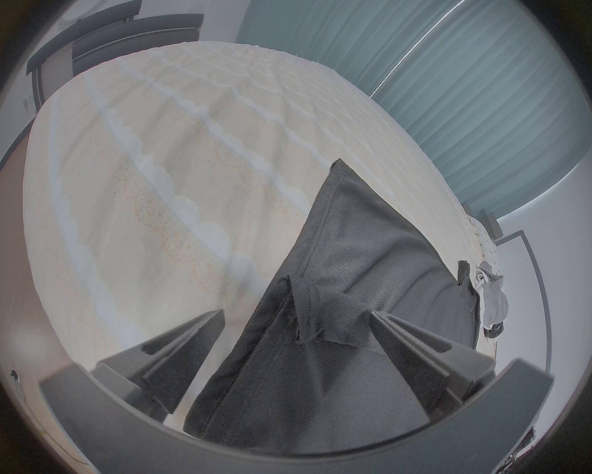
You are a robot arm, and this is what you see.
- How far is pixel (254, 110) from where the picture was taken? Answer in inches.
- 6.6in.
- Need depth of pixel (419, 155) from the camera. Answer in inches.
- 23.0in.
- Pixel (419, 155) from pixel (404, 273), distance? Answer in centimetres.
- 75.6cm.
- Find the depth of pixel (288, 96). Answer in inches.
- 8.8in.
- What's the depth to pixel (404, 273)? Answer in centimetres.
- 15.7cm.
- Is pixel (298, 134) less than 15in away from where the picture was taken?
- Yep.
